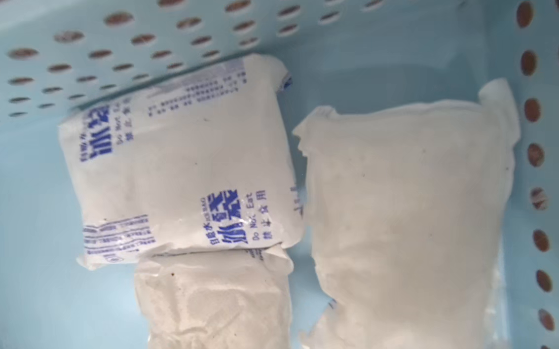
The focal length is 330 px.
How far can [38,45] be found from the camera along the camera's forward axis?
0.271 feet

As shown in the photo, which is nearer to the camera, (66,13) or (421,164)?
(66,13)

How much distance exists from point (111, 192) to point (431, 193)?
0.12m

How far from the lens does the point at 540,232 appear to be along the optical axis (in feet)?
0.46

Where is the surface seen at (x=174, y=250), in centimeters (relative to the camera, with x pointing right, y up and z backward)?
(-4.2, -2.8, -12.5)

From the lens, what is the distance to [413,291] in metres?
0.13

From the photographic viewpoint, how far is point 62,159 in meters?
0.15

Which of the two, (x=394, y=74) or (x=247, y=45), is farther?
(x=394, y=74)

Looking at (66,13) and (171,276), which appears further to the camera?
(171,276)

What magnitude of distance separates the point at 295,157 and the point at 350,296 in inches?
2.30

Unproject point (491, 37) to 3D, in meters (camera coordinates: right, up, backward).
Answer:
(0.079, 0.048, -0.152)

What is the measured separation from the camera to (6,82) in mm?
97

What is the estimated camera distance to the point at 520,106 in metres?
0.14

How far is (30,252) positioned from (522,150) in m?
0.23

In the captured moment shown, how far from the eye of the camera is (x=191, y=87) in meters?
0.12

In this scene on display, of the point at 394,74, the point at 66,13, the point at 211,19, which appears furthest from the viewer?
the point at 394,74

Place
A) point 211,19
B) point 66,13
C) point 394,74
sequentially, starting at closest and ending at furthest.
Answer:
point 66,13 → point 211,19 → point 394,74

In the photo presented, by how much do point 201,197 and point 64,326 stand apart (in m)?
0.12

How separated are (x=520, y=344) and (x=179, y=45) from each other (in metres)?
0.18

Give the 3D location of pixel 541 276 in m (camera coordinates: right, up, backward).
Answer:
(0.096, -0.037, -0.143)

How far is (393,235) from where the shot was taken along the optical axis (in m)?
0.13

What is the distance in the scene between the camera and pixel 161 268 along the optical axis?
0.404 ft
